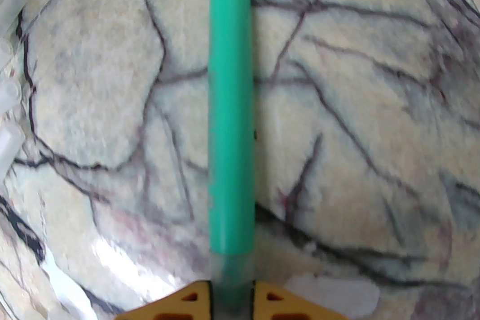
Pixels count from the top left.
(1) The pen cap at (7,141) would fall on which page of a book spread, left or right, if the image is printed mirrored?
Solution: right
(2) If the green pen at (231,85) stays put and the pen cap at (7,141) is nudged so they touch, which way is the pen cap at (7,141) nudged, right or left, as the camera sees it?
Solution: right
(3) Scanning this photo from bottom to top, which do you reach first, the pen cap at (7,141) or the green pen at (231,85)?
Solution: the pen cap
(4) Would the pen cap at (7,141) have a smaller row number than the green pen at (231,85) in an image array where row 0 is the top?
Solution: no
